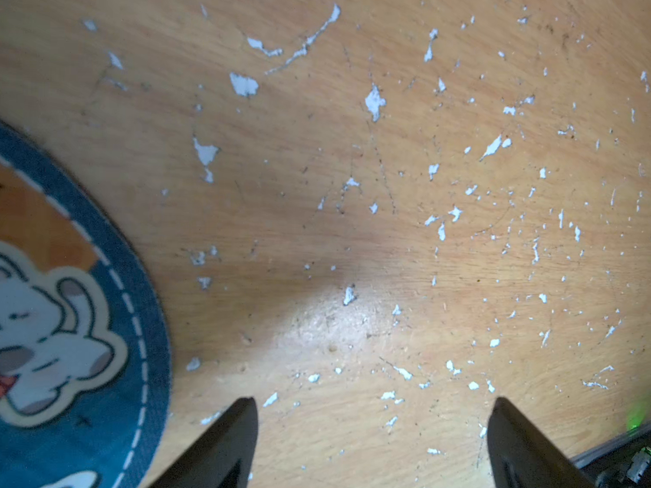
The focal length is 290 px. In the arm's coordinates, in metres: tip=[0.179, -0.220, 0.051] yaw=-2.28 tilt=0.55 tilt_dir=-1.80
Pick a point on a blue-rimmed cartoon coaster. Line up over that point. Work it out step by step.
Blue-rimmed cartoon coaster: at (56, 354)
Spot straight below the gripper: (315, 345)
Offset right in the picture ~ -0.082 m
Offset up in the picture ~ 0.020 m, ignoring height (the point only appears below the landing spot because of the viewpoint)
Picture right, in the arm's axes = (cos(yaw), sin(yaw)) = (cos(-2.28), sin(-2.28)) = (-0.651, -0.759)
Picture up, in the arm's axes = (-sin(yaw), cos(yaw)) = (0.759, -0.651)
Move = offset right * picture right + offset up * picture up = -0.082 * (-0.651, -0.759) + 0.020 * (0.759, -0.651) = (0.069, 0.049) m
Goal = tip + move = (0.179, -0.220) + (0.069, 0.049) = (0.248, -0.171) m
Length of the move = sqrt(0.069**2 + 0.049**2) = 0.085 m
Lined up to begin with (within 0.02 m)? 0.085 >= 0.02, so no
